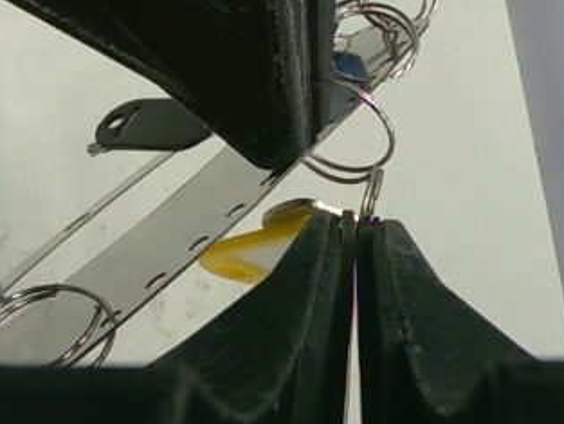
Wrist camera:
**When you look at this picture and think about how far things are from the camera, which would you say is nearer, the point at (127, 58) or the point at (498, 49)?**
point at (127, 58)

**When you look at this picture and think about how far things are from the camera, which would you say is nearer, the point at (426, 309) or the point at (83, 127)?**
point at (426, 309)

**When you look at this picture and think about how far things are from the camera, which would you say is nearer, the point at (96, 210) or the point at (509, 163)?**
point at (96, 210)

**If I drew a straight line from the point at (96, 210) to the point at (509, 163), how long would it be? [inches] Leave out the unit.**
17.4

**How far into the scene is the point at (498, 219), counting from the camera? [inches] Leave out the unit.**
27.7

